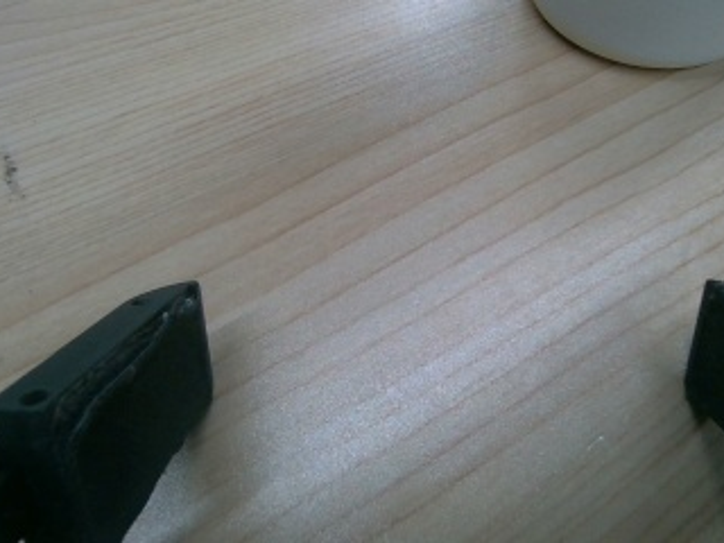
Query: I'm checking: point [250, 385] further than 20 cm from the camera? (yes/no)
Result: no
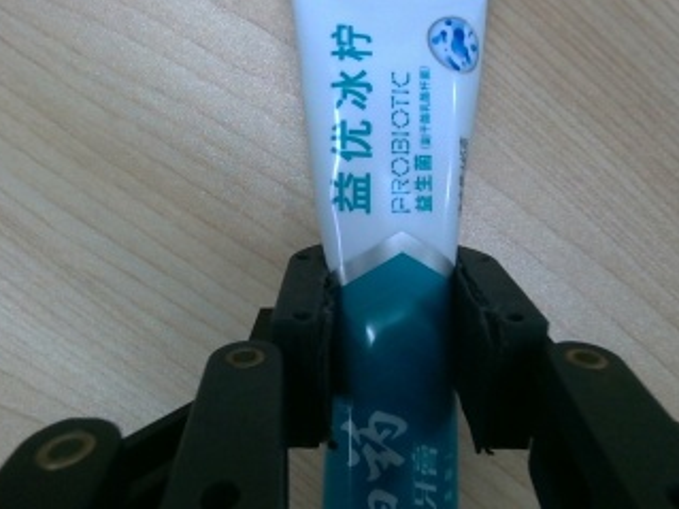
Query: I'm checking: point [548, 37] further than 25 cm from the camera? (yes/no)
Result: no
